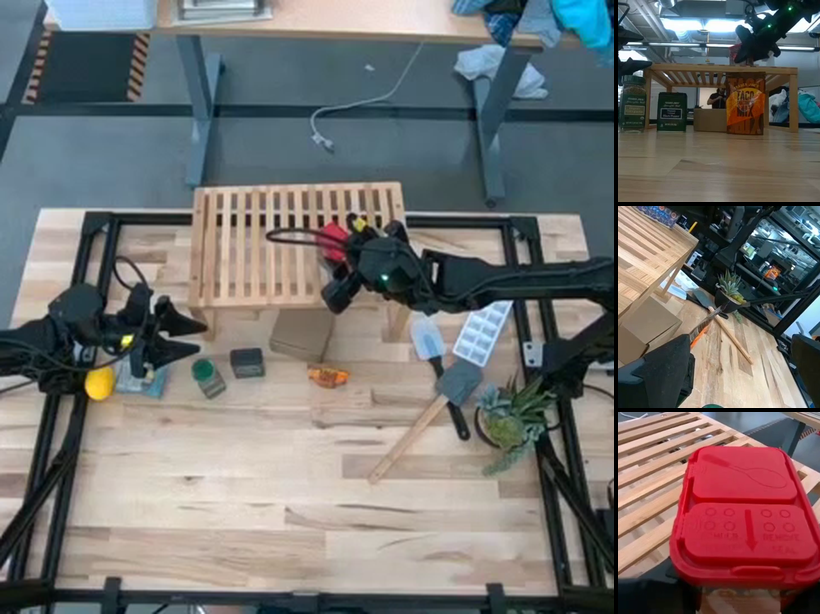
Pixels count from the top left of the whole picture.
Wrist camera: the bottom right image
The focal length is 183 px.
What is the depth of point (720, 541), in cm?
5.5
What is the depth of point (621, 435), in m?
0.231
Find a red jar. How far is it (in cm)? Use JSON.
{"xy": [749, 533], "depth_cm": 5.7}
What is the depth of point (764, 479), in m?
0.073
